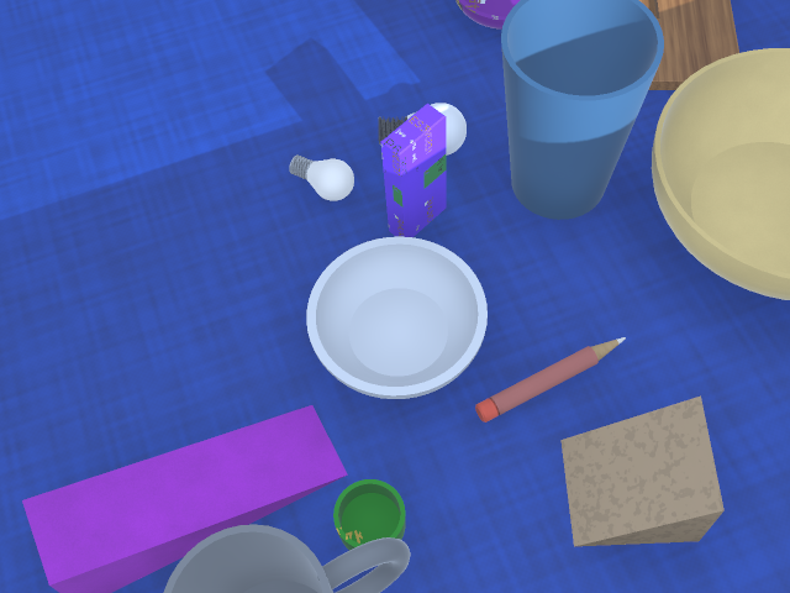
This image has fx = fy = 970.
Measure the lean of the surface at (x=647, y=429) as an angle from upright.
51°
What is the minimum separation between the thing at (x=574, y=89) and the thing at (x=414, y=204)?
3.3 cm
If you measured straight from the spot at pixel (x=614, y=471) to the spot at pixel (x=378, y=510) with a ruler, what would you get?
11.4 cm
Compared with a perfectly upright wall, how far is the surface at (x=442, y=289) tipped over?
51°
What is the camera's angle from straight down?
30°
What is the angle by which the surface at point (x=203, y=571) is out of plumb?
0°
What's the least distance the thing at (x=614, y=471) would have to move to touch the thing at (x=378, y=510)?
8.0 cm
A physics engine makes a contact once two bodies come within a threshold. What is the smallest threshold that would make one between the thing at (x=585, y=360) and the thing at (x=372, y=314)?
1.7 cm
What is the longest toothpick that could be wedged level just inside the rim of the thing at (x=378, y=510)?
2.9 cm
